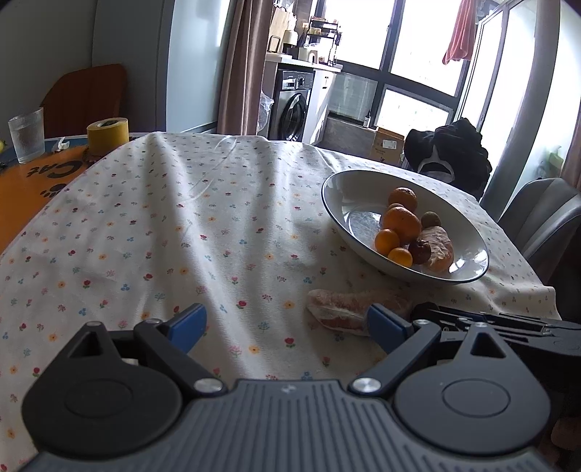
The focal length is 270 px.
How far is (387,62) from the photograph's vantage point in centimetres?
209.8

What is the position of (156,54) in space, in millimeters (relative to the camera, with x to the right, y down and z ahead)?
(-442, -636, 670)

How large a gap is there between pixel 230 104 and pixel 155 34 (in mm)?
497

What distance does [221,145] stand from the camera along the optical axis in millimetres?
439

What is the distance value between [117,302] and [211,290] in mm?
75

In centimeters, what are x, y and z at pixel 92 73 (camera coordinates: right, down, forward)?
(-76.0, -65.7, 68.8)

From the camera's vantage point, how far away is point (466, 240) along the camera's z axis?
0.908ft

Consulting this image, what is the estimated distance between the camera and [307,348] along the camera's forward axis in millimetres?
173

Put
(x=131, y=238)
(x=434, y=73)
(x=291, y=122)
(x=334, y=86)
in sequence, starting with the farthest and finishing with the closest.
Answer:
(x=334, y=86) > (x=434, y=73) > (x=291, y=122) > (x=131, y=238)

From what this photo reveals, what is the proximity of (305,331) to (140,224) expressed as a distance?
18.6cm

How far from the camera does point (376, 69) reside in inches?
86.32

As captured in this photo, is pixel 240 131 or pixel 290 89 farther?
pixel 290 89

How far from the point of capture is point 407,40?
1.871 metres

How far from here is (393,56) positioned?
2.036m

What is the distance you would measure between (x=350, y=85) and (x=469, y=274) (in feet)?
9.264

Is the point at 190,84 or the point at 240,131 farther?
the point at 240,131

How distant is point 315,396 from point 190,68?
1.068m

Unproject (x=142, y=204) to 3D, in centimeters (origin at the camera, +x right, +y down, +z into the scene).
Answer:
(-16.1, -4.2, 26.9)

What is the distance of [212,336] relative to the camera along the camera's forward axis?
0.525 ft

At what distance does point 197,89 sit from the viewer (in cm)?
89.5

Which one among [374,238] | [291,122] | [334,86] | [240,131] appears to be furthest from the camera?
[334,86]

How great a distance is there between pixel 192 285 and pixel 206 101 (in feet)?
3.394

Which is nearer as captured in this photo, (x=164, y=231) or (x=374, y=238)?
(x=164, y=231)
